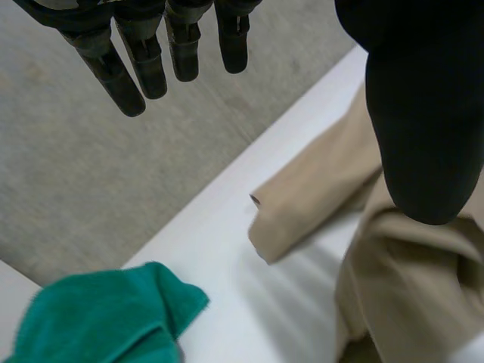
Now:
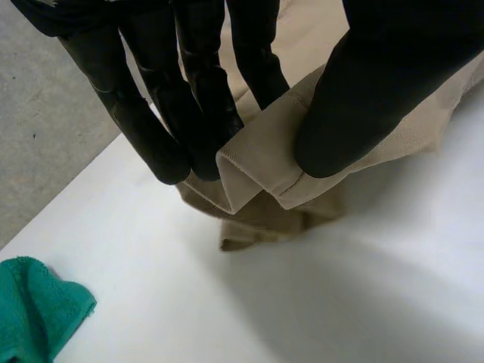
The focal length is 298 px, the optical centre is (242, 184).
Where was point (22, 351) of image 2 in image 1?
[163, 324]
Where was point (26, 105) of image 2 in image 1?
[160, 148]
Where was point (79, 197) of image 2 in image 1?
[192, 221]
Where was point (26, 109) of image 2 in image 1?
[159, 151]
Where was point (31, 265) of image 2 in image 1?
[161, 268]
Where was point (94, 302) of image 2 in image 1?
[208, 301]
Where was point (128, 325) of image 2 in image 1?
[235, 319]
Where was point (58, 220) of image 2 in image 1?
[175, 238]
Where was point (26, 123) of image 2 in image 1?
[158, 162]
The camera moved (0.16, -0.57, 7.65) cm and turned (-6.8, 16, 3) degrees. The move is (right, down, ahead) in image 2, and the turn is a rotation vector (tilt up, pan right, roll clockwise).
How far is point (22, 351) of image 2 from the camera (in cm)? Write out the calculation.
Match in image 1: (163, 324)
Lens distortion: small
With the camera's turn undone = (163, 324) rotated by (6.8, -16, -3) degrees = (79, 303)
Disparity in x = 79 − 22 = 57 px
Pixels from centre = 79 − 242 = -163 px
Depth = (focal length × move right − pixels from centre × move ahead) / disparity = (298 × 0.16 − (-163) × 7.65) / 57 = (47.68 − (-1246.95)) / 57 = 1294.63 / 57 = 22.7 cm
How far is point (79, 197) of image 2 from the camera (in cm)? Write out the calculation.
Match in image 1: (192, 221)
Lens distortion: small
With the camera's turn undone = (192, 221) rotated by (6.8, -16, -3) degrees = (102, 192)
Disparity in x = 102 − 79 = 23 px
Pixels from centre = 102 − 242 = -140 px
Depth = (focal length × move right − pixels from centre × move ahead) / disparity = (298 × 0.16 − (-140) × 7.65) / 23 = (47.68 − (-1071)) / 23 = 1118.68 / 23 = 48.6 cm
